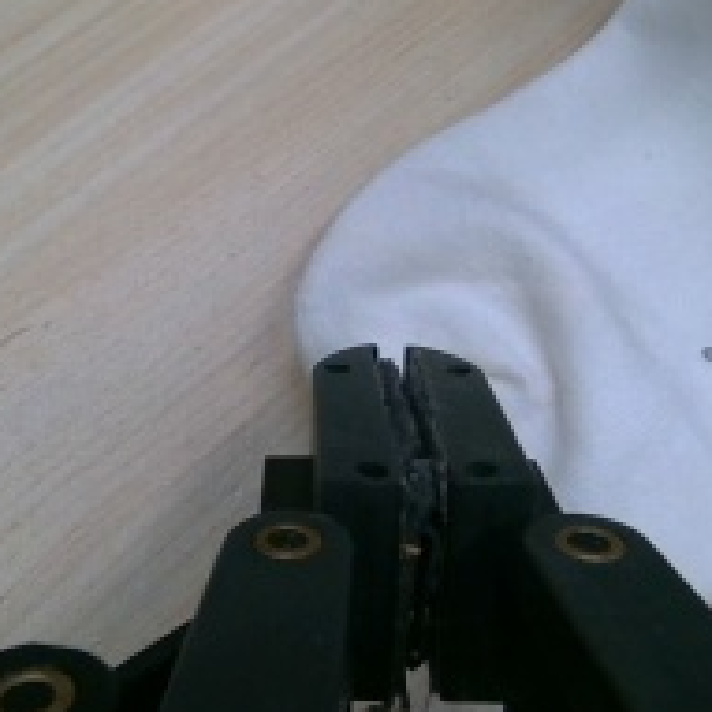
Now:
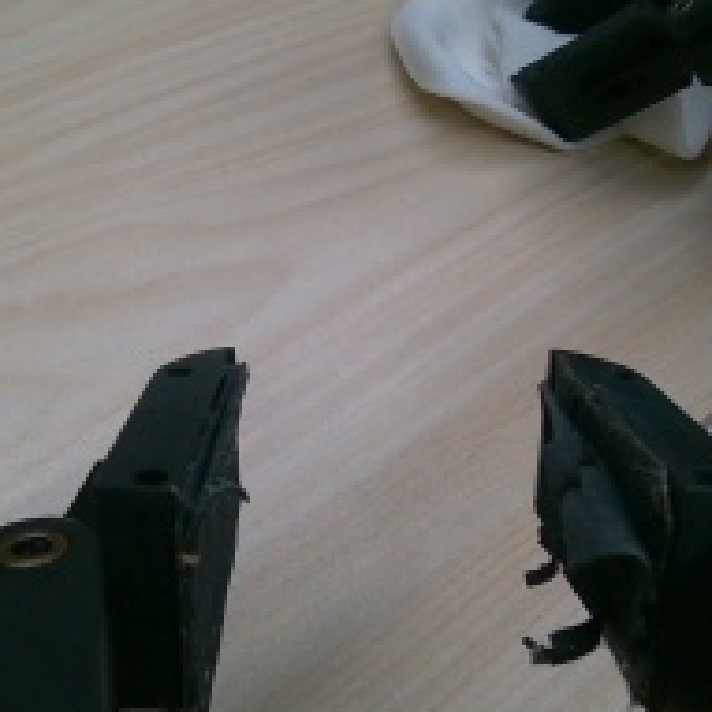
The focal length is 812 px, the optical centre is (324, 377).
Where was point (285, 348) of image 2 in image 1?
out of view
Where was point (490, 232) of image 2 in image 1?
[50, 30]
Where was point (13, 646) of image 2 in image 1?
on the gripper
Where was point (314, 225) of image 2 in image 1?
out of view
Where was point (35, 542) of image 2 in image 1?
on the gripper
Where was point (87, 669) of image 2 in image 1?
on the gripper
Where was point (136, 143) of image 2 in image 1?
out of view
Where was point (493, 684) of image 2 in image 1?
out of view
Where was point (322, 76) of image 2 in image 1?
out of view
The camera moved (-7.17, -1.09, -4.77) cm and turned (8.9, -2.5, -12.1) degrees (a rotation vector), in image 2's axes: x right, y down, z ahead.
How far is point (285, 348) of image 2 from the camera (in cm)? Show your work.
Same point in image 1: out of view, so can't triangulate
Depth by eye ≈ 17.1 cm
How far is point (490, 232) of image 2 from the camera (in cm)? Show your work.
Same point in image 1: (50, 30)
Lens distortion: small
Without the rotation = (50, 30) rotated by (-8.9, 2.5, 12.1) degrees = (163, 131)
Disparity in x = 163 − 490 = -327 px
Pixels from centre = 163 − 324 = -161 px
Depth = (focal length × move right − pixels from centre × move ahead) / disparity = (812 × (-7.17) − (-161) × (-4.77)) / (-327) = (-5822.04 − 767.97) / (-327) = -6590.01 / (-327) = 20.2 cm
